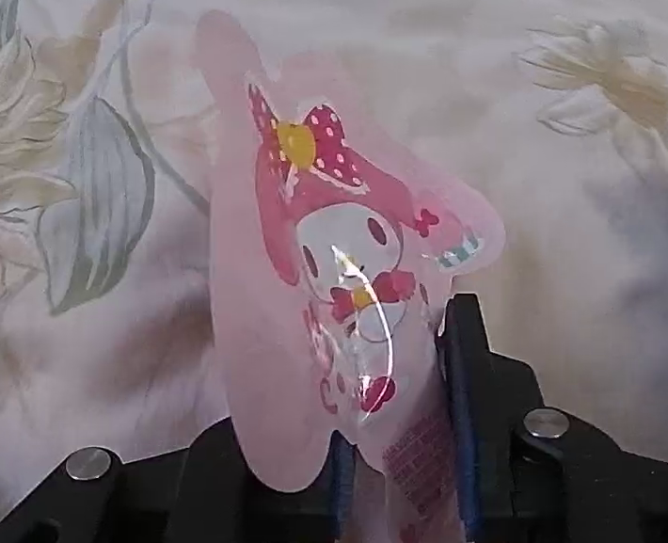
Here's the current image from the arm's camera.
Prompt: From the camera, how far is the surface at (125, 189) (cm)? Digits only.
Response: 15.6

Prompt: By how much does the camera's distance to the surface at (391, 123) exceed its distance to the surface at (594, 447) (cm)? Digits only.
Response: 9.9

Prompt: Work out how far the surface at (121, 177) is from the camera's viewpoint. Report lengths in cm. Digits only.
Response: 15.8

Prompt: Given the surface at (557, 17) and the surface at (210, 373), return the one closer to the camera.
Response: surface at (210, 373)

Prompt: Camera-to-surface at (501, 74) range (cm)? Digits only.
Response: 18.8

Prompt: what's the real distance the surface at (391, 123) to the surface at (121, 177)
Report lengths in cm. Digits only.
Response: 8.3

Prompt: In the actual world, the surface at (210, 373) is how far from the surface at (557, 17) (cm)? Digits only.
Response: 19.2

